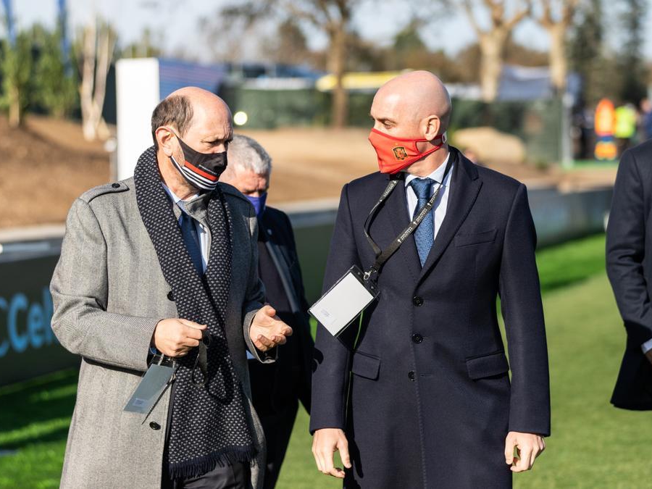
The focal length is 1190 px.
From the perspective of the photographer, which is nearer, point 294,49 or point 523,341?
point 523,341

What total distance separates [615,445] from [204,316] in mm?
4794

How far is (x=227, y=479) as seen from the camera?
3.52 meters

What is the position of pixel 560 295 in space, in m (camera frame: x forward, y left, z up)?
(15.57, -3.07, -0.66)

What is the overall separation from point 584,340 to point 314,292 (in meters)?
3.60

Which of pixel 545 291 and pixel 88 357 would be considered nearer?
pixel 88 357

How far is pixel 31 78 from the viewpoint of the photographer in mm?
33827

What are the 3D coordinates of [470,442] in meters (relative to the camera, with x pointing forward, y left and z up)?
(3.54, -0.43, -0.59)

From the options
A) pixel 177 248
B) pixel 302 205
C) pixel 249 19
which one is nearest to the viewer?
pixel 177 248

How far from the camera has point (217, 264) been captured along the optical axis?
348 cm

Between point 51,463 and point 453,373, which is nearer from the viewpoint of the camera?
point 453,373

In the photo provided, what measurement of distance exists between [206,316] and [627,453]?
4.63 meters

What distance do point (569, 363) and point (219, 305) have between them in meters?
7.61

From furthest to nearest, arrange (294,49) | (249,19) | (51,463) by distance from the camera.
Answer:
(294,49) > (249,19) > (51,463)

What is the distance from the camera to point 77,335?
3.32m

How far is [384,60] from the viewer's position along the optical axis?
79855 mm

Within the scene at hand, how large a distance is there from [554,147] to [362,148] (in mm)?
8580

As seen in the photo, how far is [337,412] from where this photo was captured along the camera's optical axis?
140 inches

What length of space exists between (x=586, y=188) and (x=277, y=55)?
4757cm

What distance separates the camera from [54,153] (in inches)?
1084

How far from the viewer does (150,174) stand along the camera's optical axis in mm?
3530

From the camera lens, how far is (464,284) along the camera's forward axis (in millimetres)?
3502

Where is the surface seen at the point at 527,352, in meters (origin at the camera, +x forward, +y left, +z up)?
(3.49, -0.59, -0.32)
